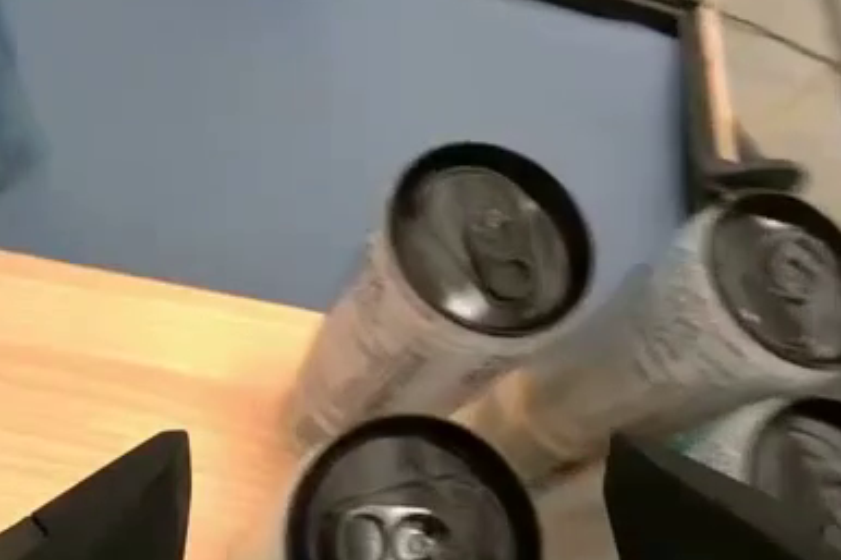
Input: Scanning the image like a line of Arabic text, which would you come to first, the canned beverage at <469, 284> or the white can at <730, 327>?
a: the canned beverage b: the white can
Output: b
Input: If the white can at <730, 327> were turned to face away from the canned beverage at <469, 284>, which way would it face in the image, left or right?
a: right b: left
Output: a
